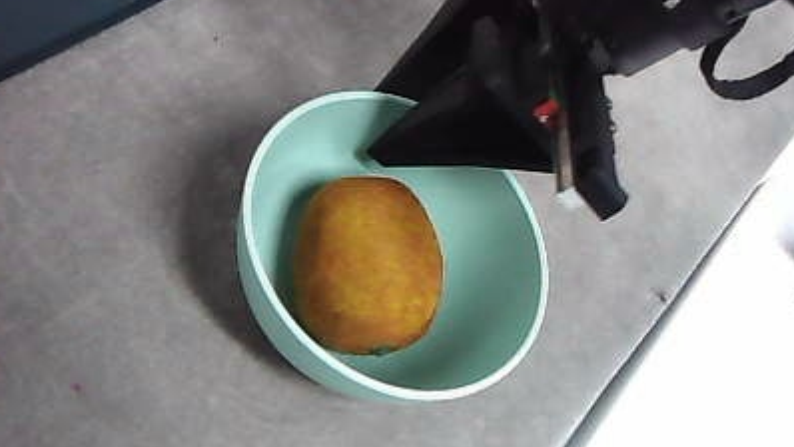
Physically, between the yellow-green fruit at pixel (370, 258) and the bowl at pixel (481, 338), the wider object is the bowl.
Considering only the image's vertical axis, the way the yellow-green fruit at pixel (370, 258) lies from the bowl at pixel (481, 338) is up.
